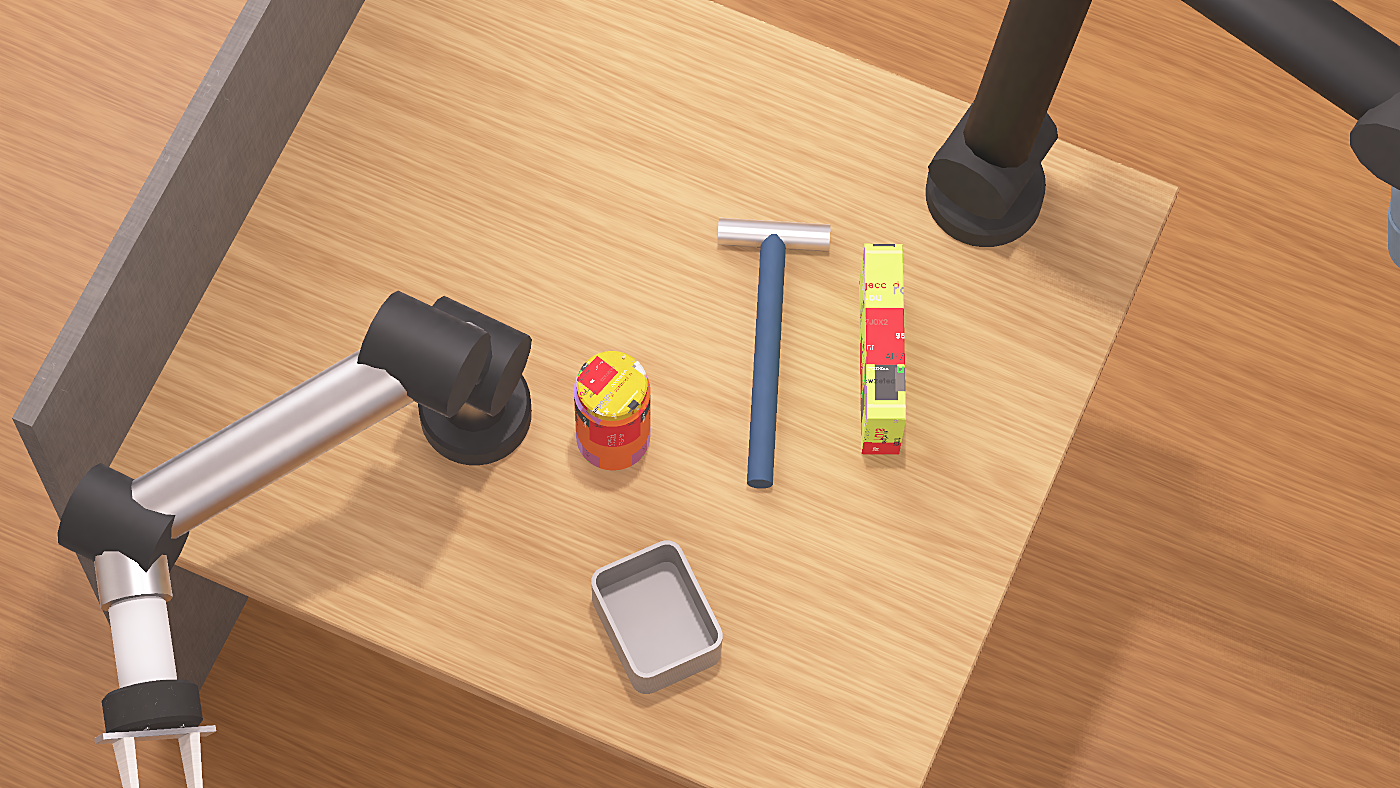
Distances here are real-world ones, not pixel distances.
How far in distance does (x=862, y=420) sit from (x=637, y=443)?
0.221m

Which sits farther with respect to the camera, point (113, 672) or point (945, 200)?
point (113, 672)

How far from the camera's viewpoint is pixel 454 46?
337.6 cm

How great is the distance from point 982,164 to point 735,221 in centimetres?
26.0

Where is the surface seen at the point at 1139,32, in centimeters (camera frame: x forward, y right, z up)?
(420.6, 55.4, 45.6)

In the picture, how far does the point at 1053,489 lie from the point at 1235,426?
0.237 meters

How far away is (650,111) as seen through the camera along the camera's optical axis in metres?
3.351

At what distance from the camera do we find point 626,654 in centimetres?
308.0

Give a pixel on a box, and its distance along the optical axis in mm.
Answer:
[882,349], 3155 mm

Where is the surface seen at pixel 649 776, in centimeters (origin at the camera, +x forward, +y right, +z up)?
(382.9, -5.8, -43.9)

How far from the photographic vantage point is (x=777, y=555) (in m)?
3.174

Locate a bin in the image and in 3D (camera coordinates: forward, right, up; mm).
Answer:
[656, 617], at (3146, -41, -211)

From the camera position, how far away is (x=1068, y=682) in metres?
3.879

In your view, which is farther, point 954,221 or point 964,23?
point 964,23

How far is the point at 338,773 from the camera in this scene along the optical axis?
3824 millimetres

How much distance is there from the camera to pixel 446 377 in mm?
2882

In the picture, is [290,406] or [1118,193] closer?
[290,406]

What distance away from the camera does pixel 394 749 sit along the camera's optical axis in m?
3.836

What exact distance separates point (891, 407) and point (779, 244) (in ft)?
0.769
